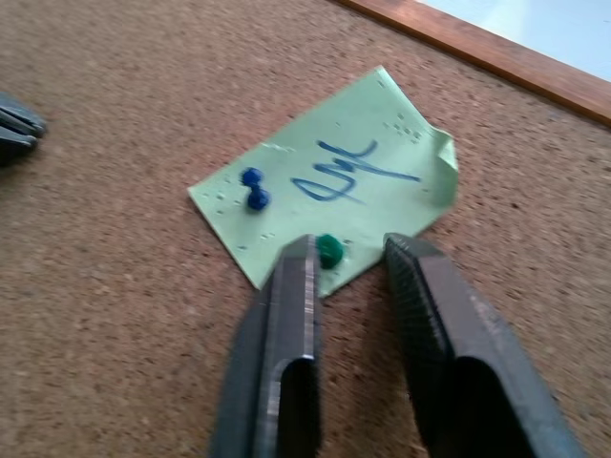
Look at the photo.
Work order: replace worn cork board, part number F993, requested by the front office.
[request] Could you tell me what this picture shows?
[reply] A gripper's dark fingers reach toward a pale green note with pushpins in it on a brown cork surface.
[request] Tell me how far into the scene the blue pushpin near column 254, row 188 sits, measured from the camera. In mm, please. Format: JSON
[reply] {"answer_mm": 108}
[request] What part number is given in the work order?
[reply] The part number in the work order is F993.
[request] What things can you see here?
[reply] I can see a cork surface, a pale green note with blue handwriting, a blue pushpin, a green pushpin, dark gripper fingers, a dark object at the left edge and a wooden strip.
